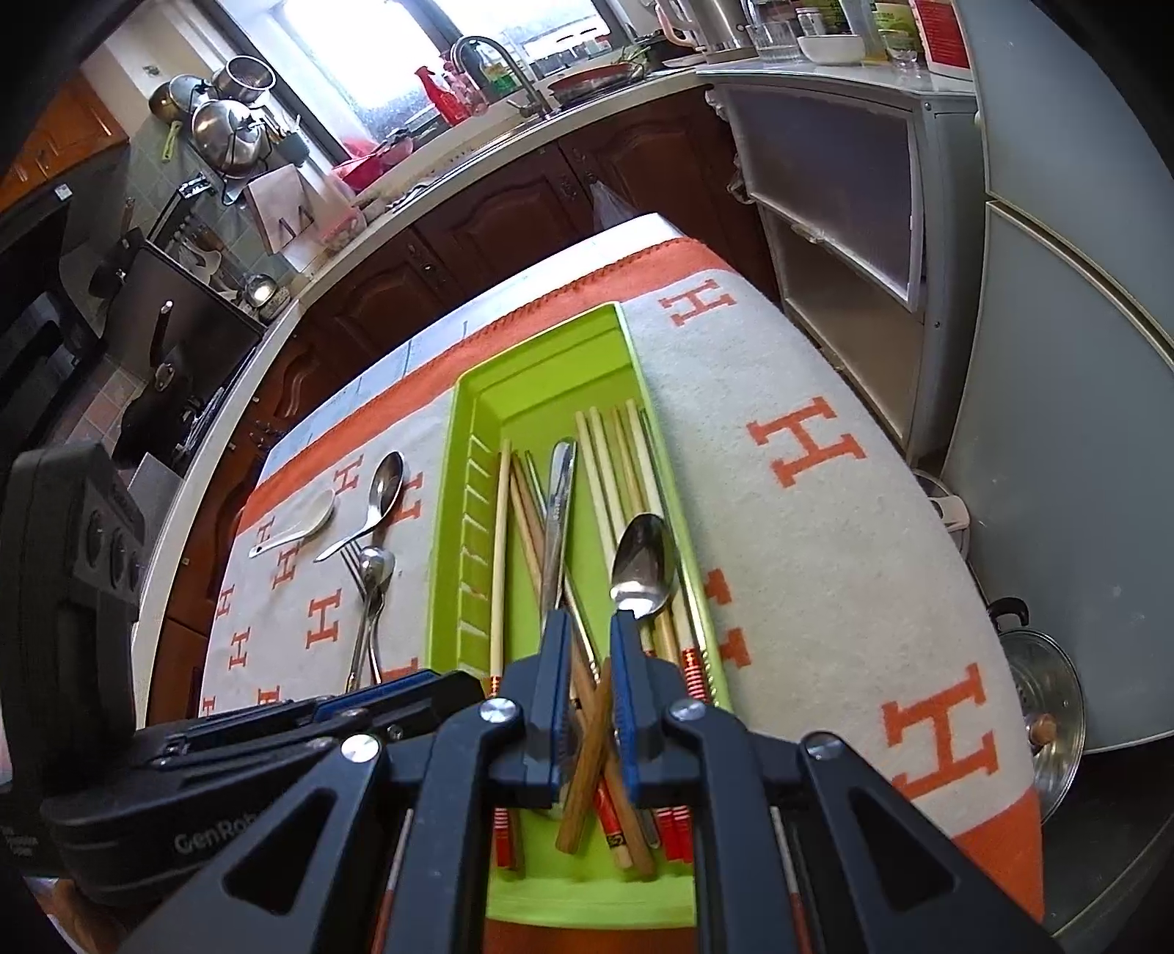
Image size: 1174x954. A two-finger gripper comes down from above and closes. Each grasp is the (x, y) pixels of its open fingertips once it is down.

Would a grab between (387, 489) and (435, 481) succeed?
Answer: No

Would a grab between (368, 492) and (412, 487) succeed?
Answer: Yes

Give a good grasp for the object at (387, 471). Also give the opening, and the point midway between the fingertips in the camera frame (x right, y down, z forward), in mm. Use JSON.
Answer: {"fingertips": [[366, 493], [414, 485]], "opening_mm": 65, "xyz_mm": [-160, -13, 334]}

